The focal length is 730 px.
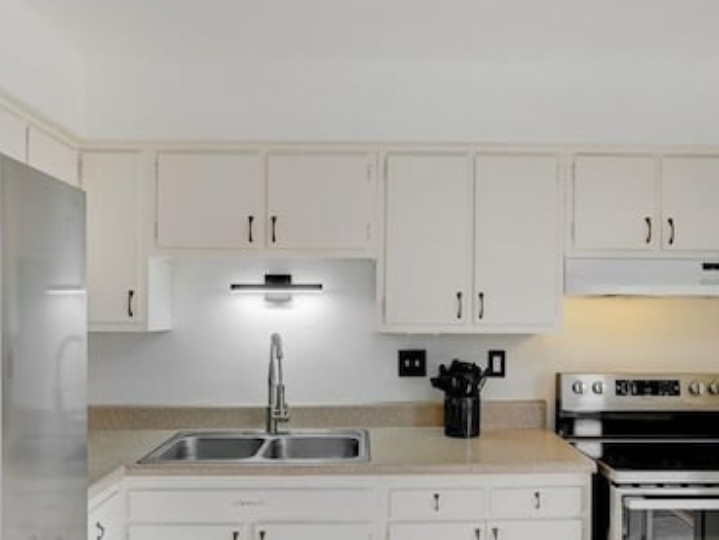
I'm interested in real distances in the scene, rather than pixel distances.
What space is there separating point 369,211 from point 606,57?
3.57ft

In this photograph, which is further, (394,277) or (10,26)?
(394,277)

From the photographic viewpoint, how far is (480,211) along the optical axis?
113 inches

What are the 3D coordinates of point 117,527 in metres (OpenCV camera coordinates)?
(-0.82, 0.88, 2.46)

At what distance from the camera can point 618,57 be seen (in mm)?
2854

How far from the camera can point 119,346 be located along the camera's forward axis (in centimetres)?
315

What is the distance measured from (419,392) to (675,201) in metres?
1.30

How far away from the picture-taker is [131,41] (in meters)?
2.74

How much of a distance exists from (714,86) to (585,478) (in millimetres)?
1621

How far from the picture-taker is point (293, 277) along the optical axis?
316 centimetres

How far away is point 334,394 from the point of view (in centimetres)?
315

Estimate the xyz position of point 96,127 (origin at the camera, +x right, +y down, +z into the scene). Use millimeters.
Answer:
(-1016, -545, 2917)

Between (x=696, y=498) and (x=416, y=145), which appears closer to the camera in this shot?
(x=696, y=498)

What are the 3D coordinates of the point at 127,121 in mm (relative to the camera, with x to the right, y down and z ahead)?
(-899, -570, 2927)

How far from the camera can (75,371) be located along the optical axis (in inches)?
59.2

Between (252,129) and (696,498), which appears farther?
(252,129)

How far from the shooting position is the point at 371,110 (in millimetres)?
2914

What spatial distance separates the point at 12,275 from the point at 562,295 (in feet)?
6.96

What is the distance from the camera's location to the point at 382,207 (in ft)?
9.42

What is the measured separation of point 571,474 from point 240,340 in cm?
148

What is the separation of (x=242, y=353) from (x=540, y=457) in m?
1.33
